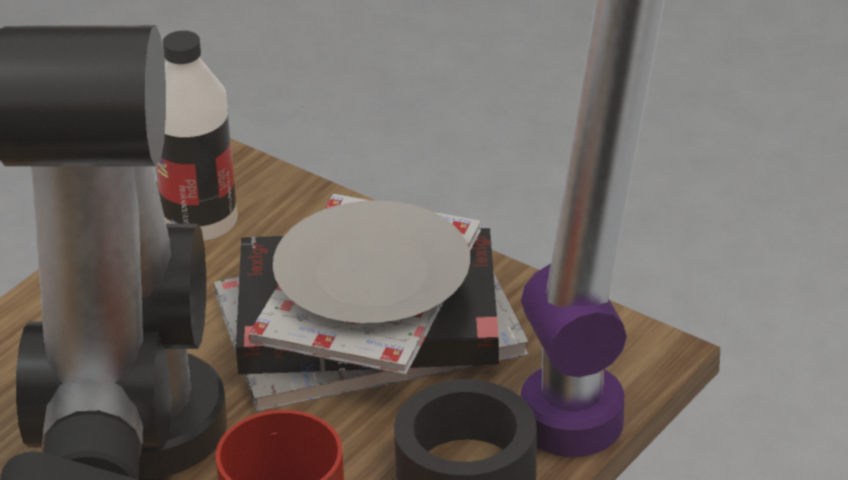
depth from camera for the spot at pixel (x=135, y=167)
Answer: 1.65 meters
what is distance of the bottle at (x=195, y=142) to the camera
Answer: 2.03 meters
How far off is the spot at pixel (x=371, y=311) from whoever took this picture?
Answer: 1.91 meters
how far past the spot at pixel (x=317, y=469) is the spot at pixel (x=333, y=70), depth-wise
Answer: 1.69 meters
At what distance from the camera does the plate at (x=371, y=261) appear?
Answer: 1.97 meters
